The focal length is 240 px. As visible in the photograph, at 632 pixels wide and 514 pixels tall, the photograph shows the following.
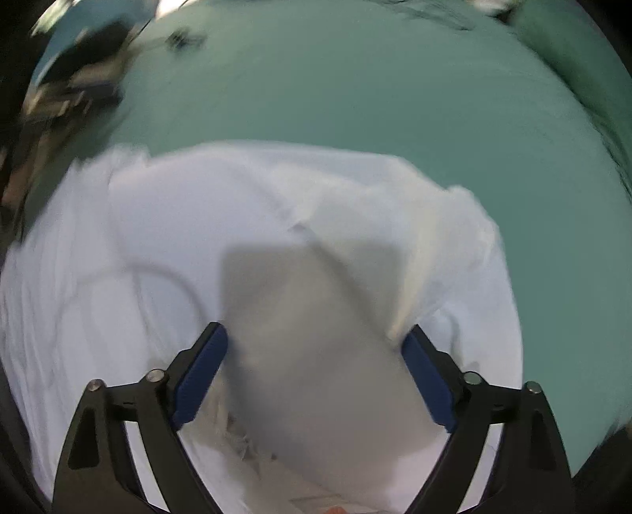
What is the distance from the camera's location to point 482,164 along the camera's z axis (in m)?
0.137

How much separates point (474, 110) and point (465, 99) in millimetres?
15

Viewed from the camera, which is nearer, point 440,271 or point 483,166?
point 440,271

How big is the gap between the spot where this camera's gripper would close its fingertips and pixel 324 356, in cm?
2.0

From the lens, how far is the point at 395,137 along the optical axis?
0.458 feet

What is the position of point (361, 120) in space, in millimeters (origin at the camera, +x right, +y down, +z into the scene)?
(30, -95, 142)

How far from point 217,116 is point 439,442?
10.25 inches

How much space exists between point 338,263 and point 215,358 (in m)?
0.073

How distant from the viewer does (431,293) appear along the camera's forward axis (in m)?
0.112

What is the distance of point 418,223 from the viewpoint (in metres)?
0.122

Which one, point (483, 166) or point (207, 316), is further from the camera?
point (483, 166)

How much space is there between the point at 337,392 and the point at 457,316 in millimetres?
75

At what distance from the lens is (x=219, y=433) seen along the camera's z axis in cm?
10.1

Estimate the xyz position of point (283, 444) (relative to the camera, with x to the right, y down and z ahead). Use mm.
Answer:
(-17, 96, 102)

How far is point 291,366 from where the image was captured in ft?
0.362

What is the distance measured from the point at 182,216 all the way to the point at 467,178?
0.594ft

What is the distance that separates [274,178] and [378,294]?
0.268 feet

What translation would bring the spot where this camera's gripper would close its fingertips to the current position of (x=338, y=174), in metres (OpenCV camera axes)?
(0.012, -0.086, 0.001)

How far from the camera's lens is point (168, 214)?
0.402ft

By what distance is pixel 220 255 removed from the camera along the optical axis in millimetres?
120

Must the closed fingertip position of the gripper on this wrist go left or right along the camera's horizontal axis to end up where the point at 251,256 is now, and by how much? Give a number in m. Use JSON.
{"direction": "left", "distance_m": 0.034}

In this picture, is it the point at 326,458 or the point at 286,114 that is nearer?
the point at 326,458

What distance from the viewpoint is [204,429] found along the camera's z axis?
0.329 feet

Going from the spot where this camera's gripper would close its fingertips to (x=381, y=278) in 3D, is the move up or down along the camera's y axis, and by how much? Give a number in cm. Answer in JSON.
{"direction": "up", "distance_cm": 2.9}

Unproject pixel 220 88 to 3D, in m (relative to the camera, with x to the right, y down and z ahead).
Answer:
(-0.079, -0.144, 0.152)
